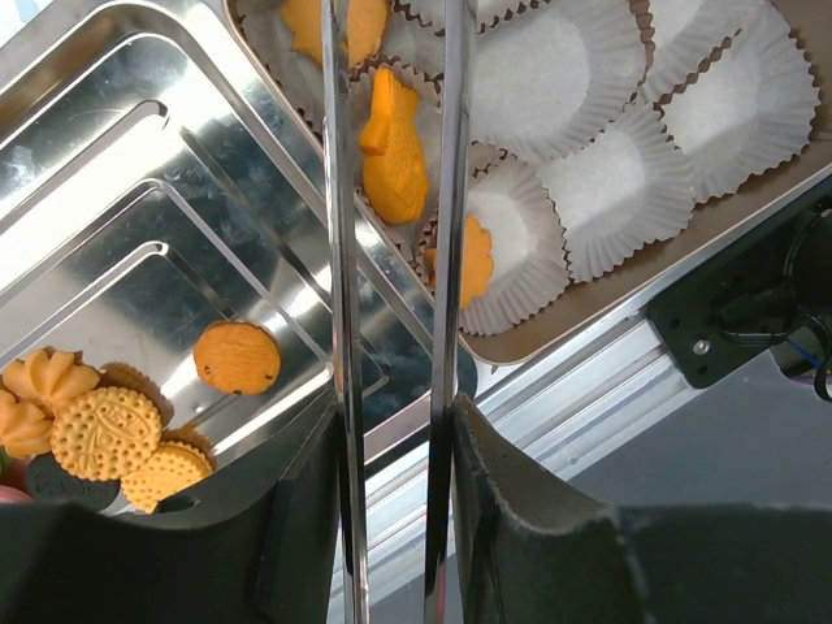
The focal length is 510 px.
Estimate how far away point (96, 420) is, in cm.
24.9
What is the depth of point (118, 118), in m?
0.215
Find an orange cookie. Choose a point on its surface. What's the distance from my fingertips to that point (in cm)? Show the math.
Where the fingertips would meet: at (396, 400), depth ~ 14.8 cm
Orange cookie: at (235, 354), depth ~ 25.8 cm
Ahead = object depth - fingertip depth = 25.8 - 14.8 = 11.0 cm
Right of the fingertips ~ -8.8 cm
Down from the fingertips ~ -0.5 cm
Straight-line distance = sqrt(ahead**2 + right**2 + down**2) = sqrt(11.0**2 + (-8.8)**2 + (-0.5)**2) = 14.1 cm
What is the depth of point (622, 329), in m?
0.291
